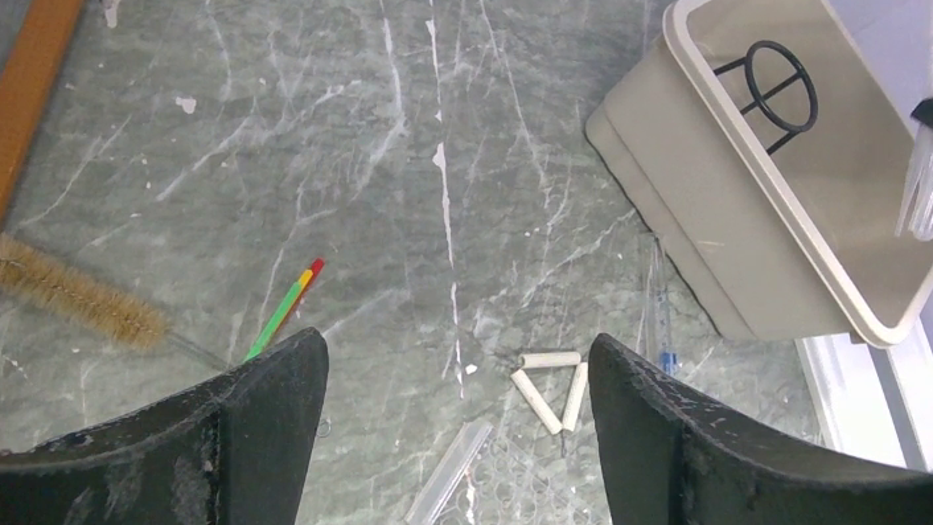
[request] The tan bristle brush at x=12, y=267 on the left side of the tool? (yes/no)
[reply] Yes
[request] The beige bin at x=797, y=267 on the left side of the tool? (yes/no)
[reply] No
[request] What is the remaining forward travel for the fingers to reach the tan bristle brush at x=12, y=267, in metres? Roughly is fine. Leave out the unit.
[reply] 0.10
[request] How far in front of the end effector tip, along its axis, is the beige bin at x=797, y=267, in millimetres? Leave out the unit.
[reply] 184
